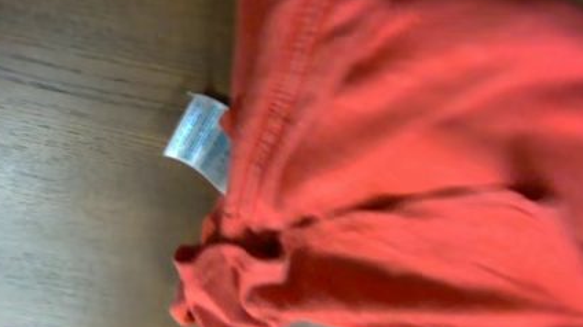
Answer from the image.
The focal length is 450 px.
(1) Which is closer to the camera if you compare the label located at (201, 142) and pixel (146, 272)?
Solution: The label located at (201, 142).
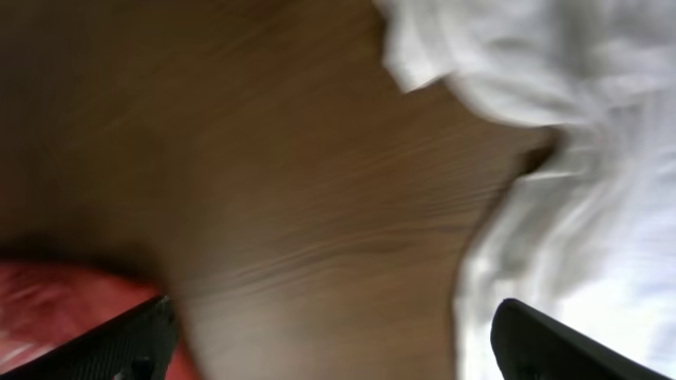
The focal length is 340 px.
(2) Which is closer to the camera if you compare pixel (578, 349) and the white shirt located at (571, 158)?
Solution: Pixel (578, 349).
